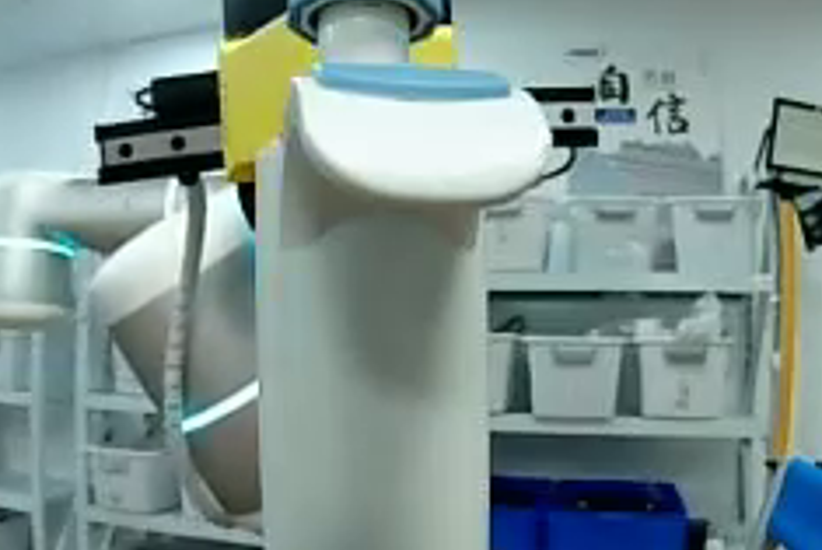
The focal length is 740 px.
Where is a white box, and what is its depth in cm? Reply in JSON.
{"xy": [571, 369], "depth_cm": 203.9}
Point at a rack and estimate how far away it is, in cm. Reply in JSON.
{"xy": [36, 457], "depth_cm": 258.6}
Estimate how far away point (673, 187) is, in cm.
252.3
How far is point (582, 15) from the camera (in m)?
2.628
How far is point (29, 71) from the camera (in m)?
3.344
